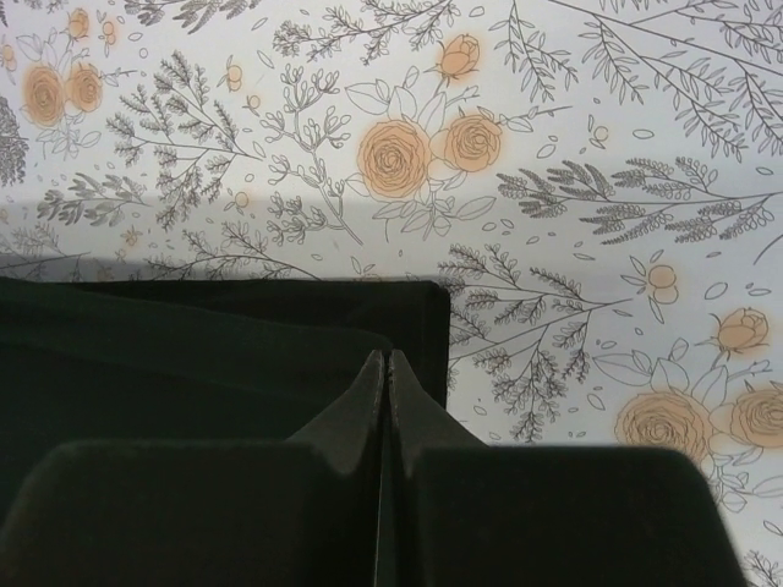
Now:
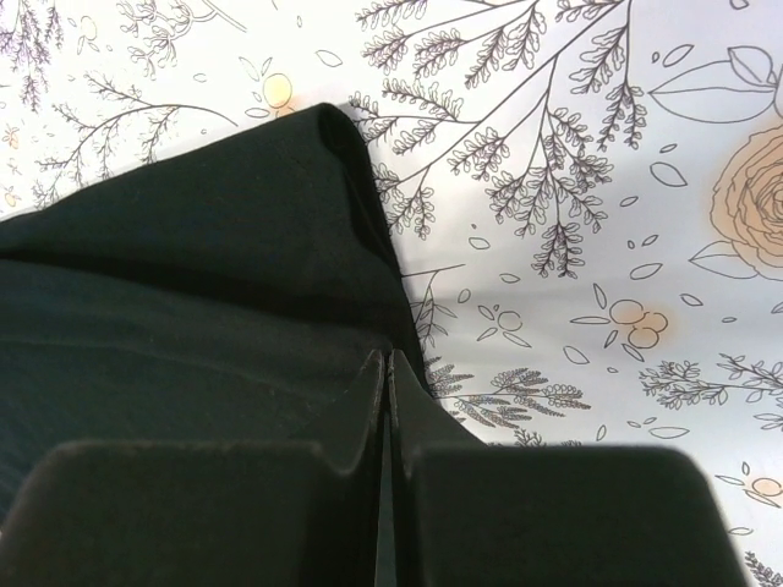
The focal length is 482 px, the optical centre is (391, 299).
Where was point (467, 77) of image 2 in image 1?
[496, 318]
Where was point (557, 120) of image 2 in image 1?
[542, 356]
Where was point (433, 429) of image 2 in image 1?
on the gripper
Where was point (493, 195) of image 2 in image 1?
[496, 385]
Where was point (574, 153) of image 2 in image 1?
[548, 376]
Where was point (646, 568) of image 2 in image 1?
on the gripper
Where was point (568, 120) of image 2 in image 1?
[548, 358]
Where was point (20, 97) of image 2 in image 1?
[156, 216]
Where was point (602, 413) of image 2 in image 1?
hidden
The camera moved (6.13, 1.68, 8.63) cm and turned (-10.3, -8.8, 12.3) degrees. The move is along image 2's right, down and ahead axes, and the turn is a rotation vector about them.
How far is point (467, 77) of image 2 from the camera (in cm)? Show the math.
In image 1: (496, 318)
Lens distortion: small
With the camera's turn undone = (496, 318) rotated by (10.3, 8.8, -12.3) degrees = (571, 198)
Parallax in y = 198 − 77 = 121 px
Pixels from centre = 198 − 299 = -101 px
Depth = (focal length × move down − pixels from centre × move ahead) / parallax = (482 × 1.68 − (-101) × 8.63) / 121 = (809.76 − (-871.63)) / 121 = 1681.39 / 121 = 13.9 cm
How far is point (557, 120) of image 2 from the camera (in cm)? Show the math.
In image 1: (542, 356)
Lens distortion: small
With the camera's turn undone = (542, 356) rotated by (10.3, 8.8, -12.3) degrees = (628, 226)
Parallax in y = 226 − 120 = 106 px
Pixels from centre = 226 − 299 = -73 px
Depth = (focal length × move down − pixels from centre × move ahead) / parallax = (482 × 1.68 − (-73) × 8.63) / 106 = (809.76 − (-629.99)) / 106 = 1439.75 / 106 = 13.6 cm
